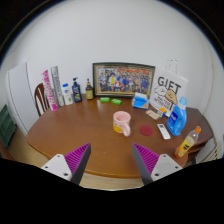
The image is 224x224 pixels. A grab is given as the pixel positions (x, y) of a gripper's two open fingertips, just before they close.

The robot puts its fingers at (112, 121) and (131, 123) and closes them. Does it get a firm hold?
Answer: Yes

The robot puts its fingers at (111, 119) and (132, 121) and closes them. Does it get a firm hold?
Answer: Yes

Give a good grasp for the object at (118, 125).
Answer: [[110, 122], [132, 124]]

